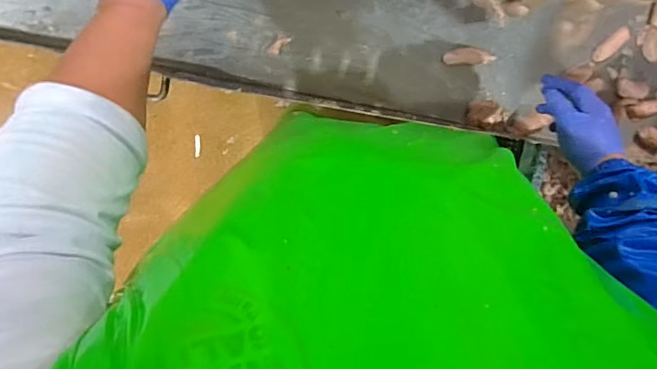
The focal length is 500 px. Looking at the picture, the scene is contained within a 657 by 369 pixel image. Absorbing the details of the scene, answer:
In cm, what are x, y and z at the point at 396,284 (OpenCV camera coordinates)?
(3.3, 4.7, 23.5)

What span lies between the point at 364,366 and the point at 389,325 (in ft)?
0.077

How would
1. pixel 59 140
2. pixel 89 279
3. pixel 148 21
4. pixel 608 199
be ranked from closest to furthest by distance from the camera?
pixel 89 279, pixel 59 140, pixel 148 21, pixel 608 199

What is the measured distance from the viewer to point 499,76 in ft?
2.317

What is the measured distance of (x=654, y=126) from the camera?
717 mm

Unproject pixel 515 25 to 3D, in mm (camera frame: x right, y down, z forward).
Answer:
(273, -232, 688)

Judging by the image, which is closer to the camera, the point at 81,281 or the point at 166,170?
the point at 81,281

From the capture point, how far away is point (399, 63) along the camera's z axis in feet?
2.270

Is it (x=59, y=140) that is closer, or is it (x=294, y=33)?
(x=59, y=140)

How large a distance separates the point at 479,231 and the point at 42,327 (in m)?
0.222

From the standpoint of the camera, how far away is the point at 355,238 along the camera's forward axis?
26.3 cm

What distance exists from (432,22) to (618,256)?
1.349ft

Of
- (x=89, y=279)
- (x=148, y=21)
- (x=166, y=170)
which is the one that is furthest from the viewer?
(x=166, y=170)

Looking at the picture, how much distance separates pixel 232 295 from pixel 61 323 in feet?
0.321

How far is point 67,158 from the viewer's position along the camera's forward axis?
0.356 metres

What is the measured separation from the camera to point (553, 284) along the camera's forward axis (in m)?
0.250

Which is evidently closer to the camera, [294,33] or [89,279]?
[89,279]

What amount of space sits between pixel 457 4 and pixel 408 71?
11.8cm

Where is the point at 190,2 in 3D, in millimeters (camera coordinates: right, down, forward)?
(-176, -238, 658)

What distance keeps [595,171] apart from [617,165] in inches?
0.87

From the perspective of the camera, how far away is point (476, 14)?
68.8 centimetres

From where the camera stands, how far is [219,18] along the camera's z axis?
66.5 centimetres

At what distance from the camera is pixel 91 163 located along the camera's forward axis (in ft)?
1.218
